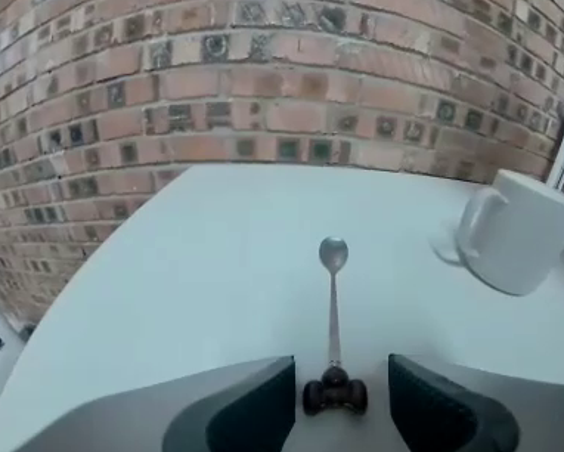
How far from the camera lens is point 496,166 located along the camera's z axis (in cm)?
38.8

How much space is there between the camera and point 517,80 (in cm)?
27.8

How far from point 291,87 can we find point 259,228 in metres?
0.282

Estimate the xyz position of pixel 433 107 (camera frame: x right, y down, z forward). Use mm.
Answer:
(288, -252, 353)

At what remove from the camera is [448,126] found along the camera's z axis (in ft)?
1.203

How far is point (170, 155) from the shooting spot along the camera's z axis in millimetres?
449

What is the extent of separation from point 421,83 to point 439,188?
214 millimetres

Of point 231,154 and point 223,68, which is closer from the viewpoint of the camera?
point 223,68

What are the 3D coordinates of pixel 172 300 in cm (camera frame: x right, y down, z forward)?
(-8.4, 5.4, 16.3)

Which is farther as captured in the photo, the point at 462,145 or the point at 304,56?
the point at 462,145

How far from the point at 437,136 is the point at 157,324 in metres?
0.539

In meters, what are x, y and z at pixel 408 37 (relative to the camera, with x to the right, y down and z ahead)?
(0.203, -0.356, 0.299)

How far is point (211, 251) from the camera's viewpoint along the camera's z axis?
0.697 ft

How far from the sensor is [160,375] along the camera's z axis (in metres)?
0.125

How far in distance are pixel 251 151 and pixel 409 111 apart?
320 mm

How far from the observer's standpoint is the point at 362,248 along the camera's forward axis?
207mm

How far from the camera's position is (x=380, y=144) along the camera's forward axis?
1.331 ft

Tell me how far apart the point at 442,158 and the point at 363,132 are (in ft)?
0.644

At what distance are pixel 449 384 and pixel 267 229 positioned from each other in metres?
0.210

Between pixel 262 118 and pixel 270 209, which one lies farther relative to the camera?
pixel 262 118

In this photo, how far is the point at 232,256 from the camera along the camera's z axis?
0.674ft
